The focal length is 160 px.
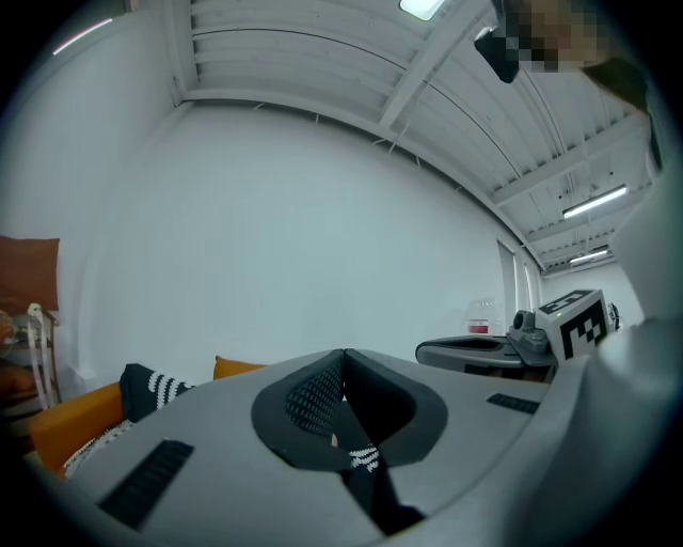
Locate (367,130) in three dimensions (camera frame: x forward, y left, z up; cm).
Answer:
(123.8, -23.0, 131.4)

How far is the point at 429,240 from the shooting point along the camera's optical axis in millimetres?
1291

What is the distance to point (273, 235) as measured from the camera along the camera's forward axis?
86.4cm

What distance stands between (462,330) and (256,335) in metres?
1.615

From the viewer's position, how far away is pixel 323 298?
0.886m

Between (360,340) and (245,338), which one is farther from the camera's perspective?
(360,340)

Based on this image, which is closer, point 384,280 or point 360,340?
point 360,340

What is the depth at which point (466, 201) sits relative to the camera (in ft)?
5.857

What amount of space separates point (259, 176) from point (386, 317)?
48.82 inches

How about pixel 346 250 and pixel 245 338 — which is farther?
pixel 346 250

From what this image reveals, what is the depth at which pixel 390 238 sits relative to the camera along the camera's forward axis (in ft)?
3.743

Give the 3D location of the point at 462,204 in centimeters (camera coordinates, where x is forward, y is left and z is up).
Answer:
(170.2, -152.0, 83.5)

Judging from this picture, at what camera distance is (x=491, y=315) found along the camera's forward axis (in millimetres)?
978

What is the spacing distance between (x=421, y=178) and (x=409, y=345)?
1604 mm

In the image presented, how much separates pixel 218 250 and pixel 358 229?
85.4cm

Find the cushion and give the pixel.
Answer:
(237, 368)

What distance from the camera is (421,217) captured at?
4.340ft

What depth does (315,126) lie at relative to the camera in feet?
3.843
